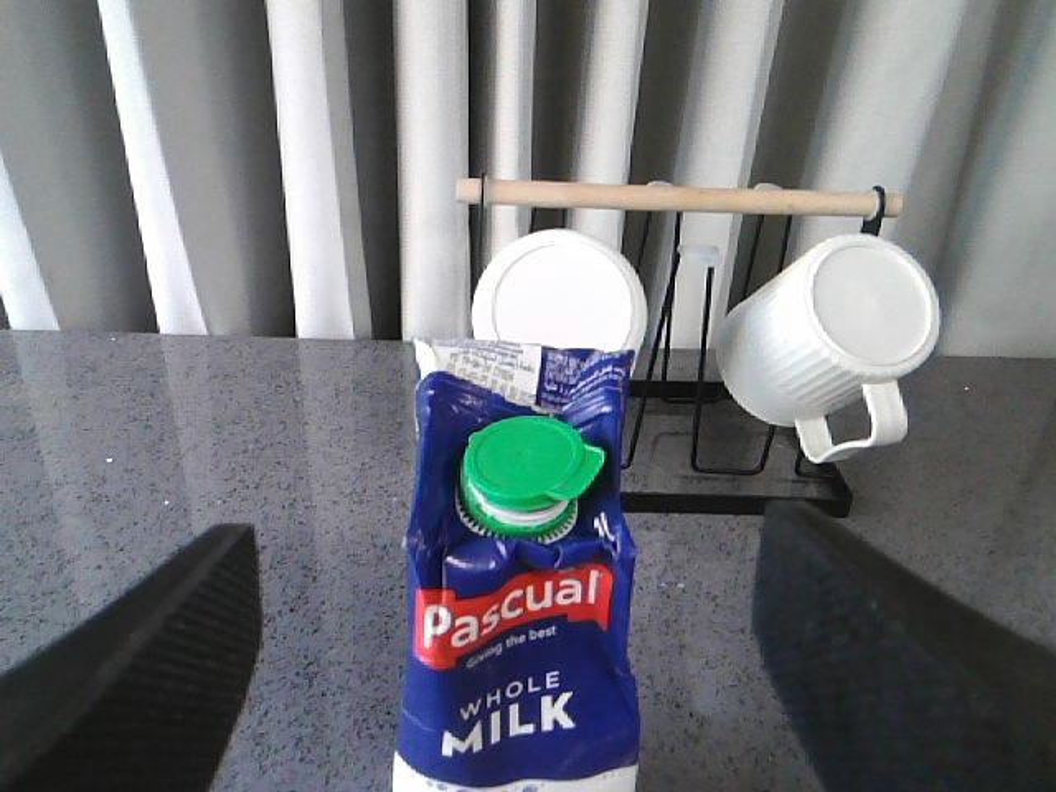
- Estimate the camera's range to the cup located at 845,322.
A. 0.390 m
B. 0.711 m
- A
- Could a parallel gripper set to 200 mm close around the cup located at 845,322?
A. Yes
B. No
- A
